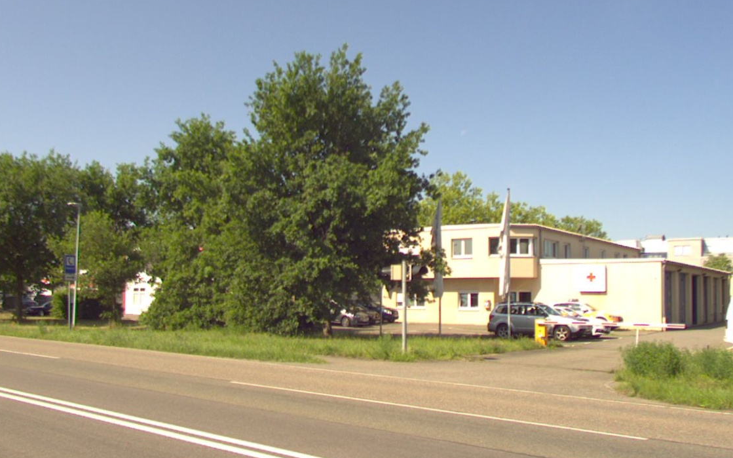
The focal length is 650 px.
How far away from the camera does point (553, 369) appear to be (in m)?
15.9

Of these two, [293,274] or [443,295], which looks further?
[443,295]

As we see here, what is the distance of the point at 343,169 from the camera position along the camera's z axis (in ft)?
73.1

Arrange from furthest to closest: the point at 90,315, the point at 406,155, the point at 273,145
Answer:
the point at 90,315 → the point at 273,145 → the point at 406,155

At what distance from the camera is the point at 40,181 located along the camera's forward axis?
40971mm

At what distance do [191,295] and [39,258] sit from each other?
13.4m

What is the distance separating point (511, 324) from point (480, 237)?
1410 centimetres

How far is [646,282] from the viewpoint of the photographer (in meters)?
39.7

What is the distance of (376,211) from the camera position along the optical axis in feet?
76.3

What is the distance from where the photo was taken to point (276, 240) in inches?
908

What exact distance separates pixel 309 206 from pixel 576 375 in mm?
11042

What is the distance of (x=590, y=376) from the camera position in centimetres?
1410

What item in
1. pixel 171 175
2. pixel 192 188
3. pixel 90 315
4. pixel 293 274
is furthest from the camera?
pixel 90 315

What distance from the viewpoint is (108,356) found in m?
15.4

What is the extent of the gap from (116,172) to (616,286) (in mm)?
34852

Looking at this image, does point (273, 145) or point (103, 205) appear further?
point (103, 205)

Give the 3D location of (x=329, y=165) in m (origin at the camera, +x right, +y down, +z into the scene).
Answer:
(-1.32, -2.14, 22.98)

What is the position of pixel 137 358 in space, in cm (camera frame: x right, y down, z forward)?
(-550, 301, 1511)

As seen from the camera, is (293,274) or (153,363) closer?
(153,363)

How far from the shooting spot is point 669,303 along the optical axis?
42347mm

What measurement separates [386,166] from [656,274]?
2382cm

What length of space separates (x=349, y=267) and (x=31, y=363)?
10608 mm

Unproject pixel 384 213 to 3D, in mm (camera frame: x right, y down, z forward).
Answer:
(607, -501, 22967)
